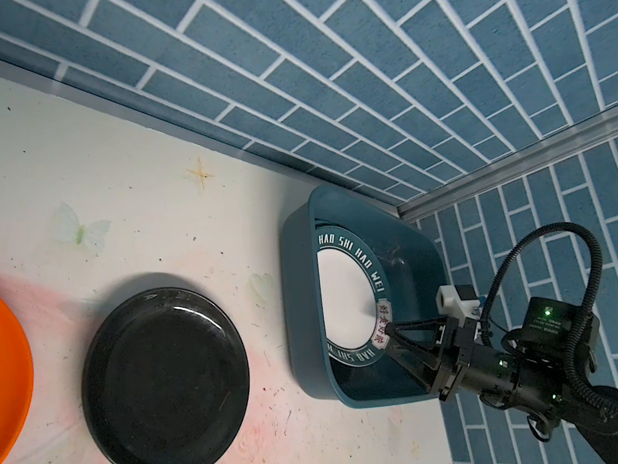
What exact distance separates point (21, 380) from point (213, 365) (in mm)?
150

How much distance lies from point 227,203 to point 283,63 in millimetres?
151

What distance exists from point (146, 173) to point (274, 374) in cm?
23.8

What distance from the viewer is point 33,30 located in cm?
30.4

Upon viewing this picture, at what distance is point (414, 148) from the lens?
591 millimetres

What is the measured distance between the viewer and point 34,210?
0.29 m

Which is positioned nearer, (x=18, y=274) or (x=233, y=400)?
(x=18, y=274)

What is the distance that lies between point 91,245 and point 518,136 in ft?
2.01

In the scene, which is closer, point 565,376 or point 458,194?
point 565,376

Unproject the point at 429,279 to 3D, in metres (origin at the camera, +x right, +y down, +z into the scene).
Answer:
(0.208, 0.081, 0.647)

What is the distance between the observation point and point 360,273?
20.89 inches

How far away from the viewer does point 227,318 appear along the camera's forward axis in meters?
0.36

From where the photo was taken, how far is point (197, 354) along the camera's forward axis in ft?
1.10

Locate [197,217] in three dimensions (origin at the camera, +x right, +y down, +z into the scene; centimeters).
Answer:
(-12.0, -1.2, 39.8)

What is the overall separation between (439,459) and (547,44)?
57.0 centimetres

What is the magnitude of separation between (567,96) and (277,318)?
0.48 metres

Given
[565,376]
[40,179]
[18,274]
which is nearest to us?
[18,274]

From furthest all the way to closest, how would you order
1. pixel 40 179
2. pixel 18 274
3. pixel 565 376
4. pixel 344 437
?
pixel 344 437 → pixel 565 376 → pixel 40 179 → pixel 18 274

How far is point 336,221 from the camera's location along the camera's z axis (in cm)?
54.3

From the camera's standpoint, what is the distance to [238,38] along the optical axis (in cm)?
34.4

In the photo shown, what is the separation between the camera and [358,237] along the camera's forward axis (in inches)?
21.74

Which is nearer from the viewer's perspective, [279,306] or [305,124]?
[279,306]

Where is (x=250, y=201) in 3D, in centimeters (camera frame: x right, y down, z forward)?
(-7.2, -3.2, 46.2)
